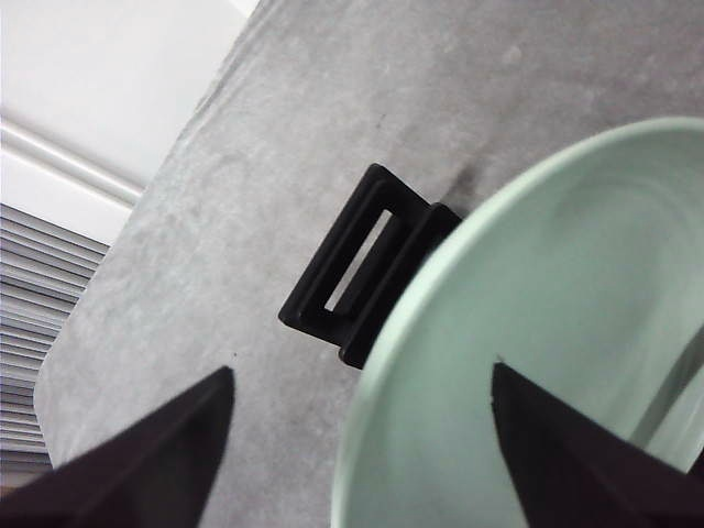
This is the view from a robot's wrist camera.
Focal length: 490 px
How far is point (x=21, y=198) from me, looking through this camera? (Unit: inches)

approximately 47.2 in

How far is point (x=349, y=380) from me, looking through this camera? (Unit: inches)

approximately 14.3 in

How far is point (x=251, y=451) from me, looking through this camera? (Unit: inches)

approximately 15.6 in

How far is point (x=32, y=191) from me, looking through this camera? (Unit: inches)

approximately 47.5 in

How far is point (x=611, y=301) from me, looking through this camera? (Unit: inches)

approximately 6.9 in

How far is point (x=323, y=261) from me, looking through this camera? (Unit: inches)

approximately 12.1 in

